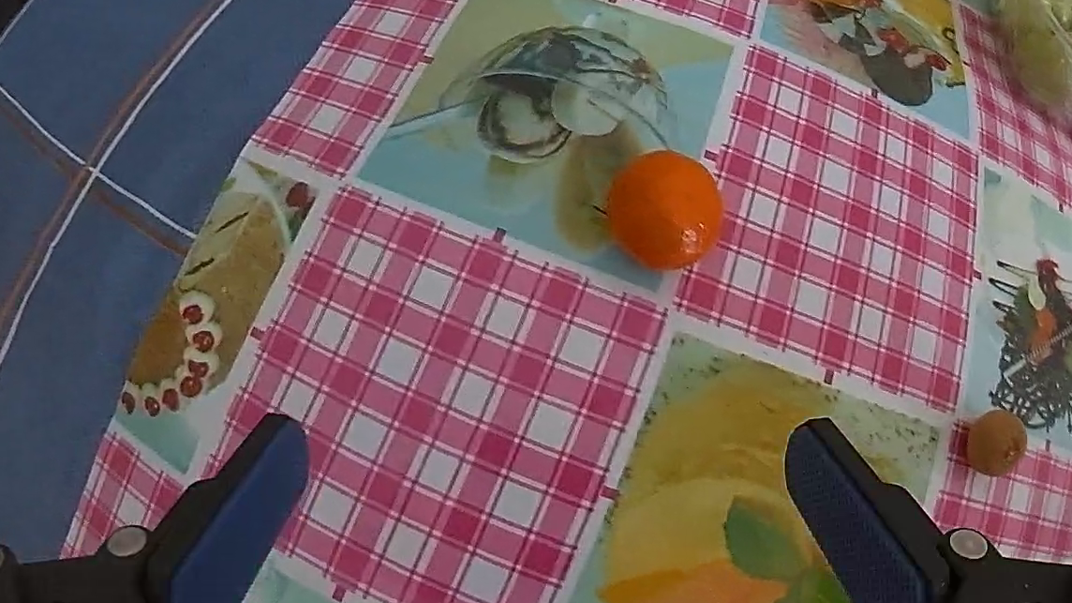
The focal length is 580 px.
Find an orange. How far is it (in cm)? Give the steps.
Position in the image: (664, 209)
Opposite edges: (623, 168), (707, 251)
Apparent size = √((707 − 623)² + (251 − 168)²) = 118 px
Real size ≈ 3.7 cm
Depth = focal length × real size ÷ apparent size = 580 × 3.7 ÷ 118 = 18.2 cm
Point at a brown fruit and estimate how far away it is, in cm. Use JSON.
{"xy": [998, 438], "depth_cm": 15.1}
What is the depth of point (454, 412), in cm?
17.7
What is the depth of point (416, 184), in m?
0.205
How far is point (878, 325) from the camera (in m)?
0.188
